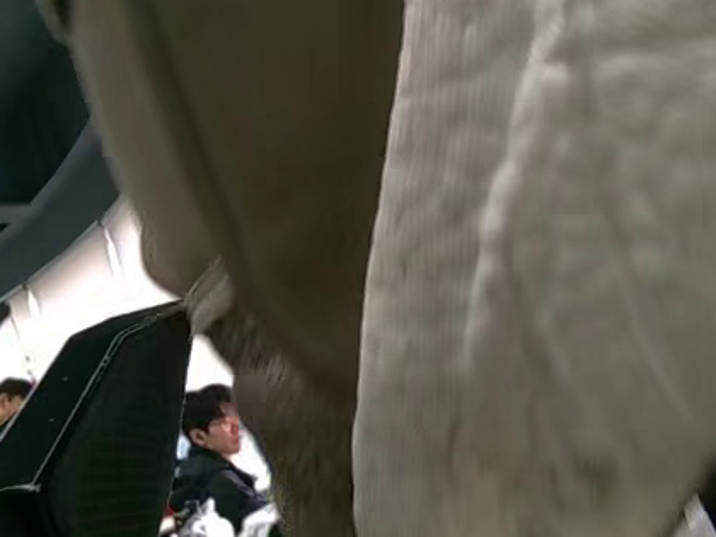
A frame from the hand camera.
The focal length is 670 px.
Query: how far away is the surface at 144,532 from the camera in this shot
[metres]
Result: Somewhere near 0.080 m.
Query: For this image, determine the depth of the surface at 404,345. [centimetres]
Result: The depth is 8.1 cm.
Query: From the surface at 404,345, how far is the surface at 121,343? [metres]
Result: approx 0.034 m
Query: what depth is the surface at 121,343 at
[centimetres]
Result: Around 8.1 cm.
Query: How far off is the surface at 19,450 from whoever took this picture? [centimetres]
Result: 6.6 cm.
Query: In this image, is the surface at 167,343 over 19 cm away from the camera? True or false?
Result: false
